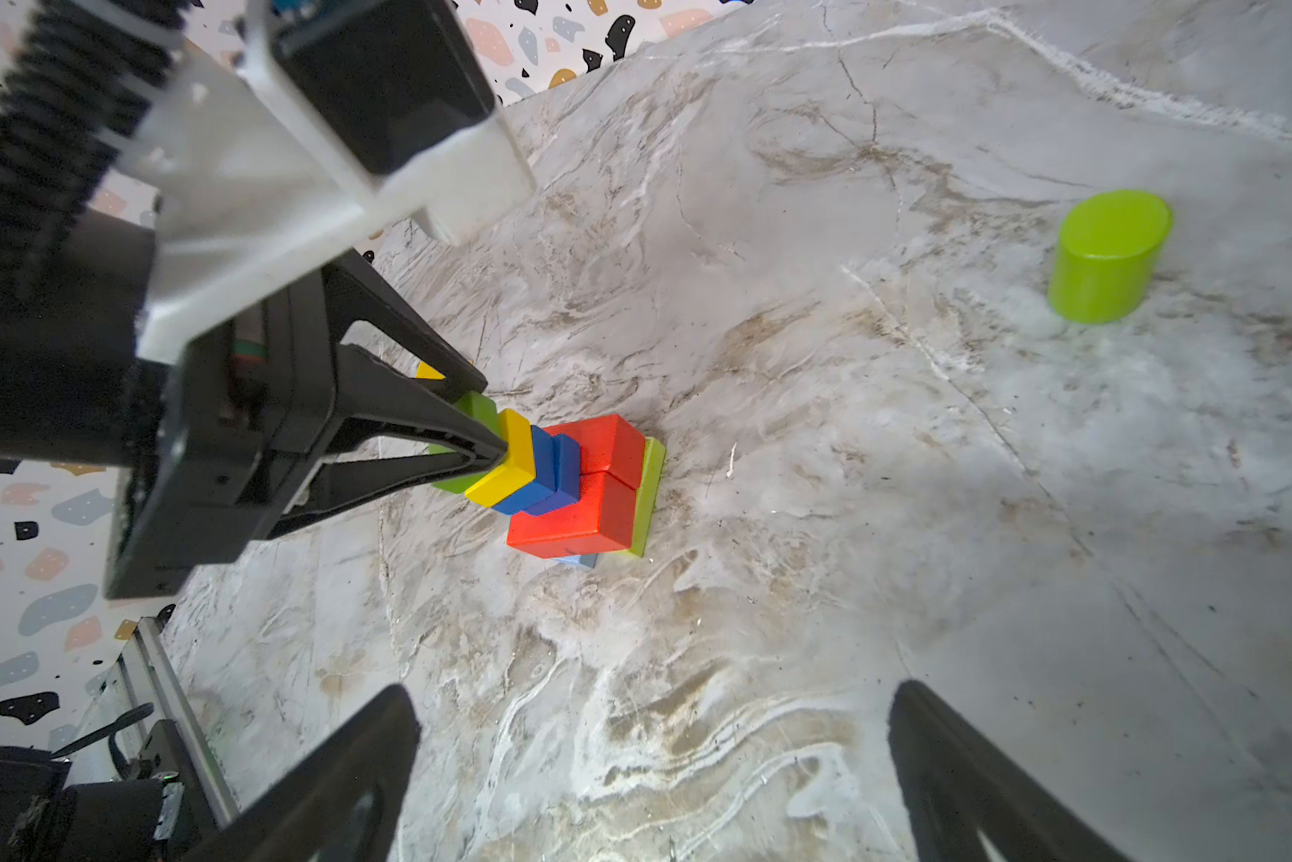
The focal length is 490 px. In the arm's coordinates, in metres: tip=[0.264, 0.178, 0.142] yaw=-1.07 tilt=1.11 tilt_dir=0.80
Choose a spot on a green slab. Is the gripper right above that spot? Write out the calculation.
Green slab: at (652, 496)
Where the gripper would land: (818, 730)
Offset right in the image ≈ -0.070 m
Offset up in the image ≈ 0.106 m
Image right, in the arm's axes = (cos(yaw), sin(yaw)) = (cos(-1.07), sin(-1.07)) = (0.480, -0.877)
Image up, in the arm's axes = (-sin(yaw), cos(yaw)) = (0.877, 0.480)
Move = offset right × image right + offset up × image up = -0.070 × (0.480, -0.877) + 0.106 × (0.877, 0.480) = (0.059, 0.112) m
Goal = tip + move = (0.264, 0.178) + (0.059, 0.112) = (0.323, 0.290) m
Length of the move = √(0.059² + 0.112²) = 0.127 m
Lined up (within 0.02 m)? 0.127 ≥ 0.02, so no
